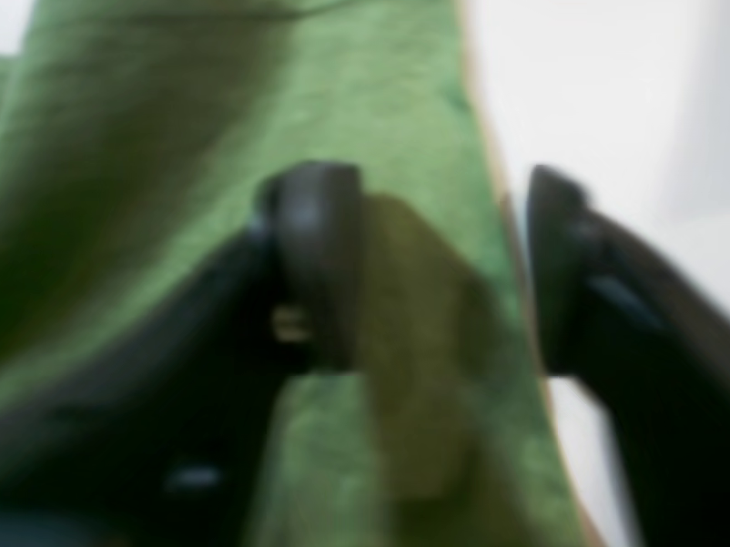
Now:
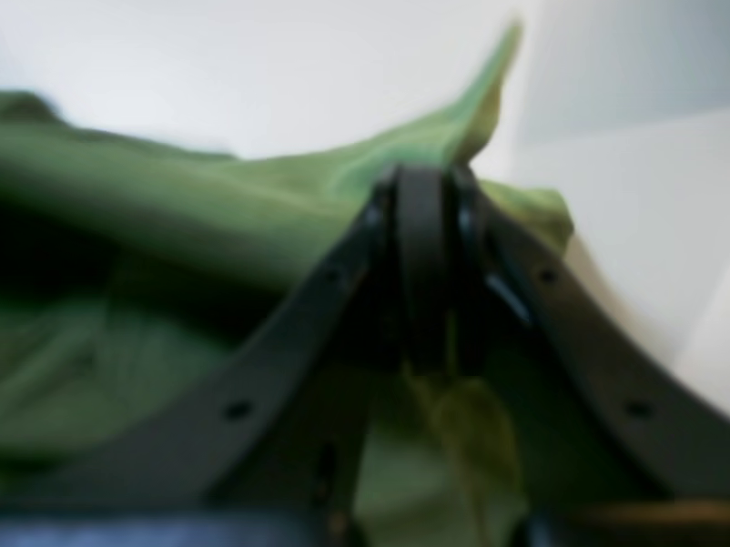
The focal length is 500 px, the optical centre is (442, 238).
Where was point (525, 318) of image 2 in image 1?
on the gripper
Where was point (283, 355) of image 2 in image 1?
on the gripper
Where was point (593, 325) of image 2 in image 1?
on the gripper
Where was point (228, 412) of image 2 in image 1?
on the gripper
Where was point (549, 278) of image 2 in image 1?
on the gripper
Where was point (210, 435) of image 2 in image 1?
on the gripper
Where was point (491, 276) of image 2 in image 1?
on the gripper
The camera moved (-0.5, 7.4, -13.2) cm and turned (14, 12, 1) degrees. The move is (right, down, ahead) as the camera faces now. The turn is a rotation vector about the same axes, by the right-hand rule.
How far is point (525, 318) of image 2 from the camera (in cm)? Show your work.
In image 1: it moves with the camera, so can't triangulate
Depth ≈ 7.8 cm
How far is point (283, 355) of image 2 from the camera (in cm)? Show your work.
In image 1: it moves with the camera, so can't triangulate
Depth ≈ 6.7 cm
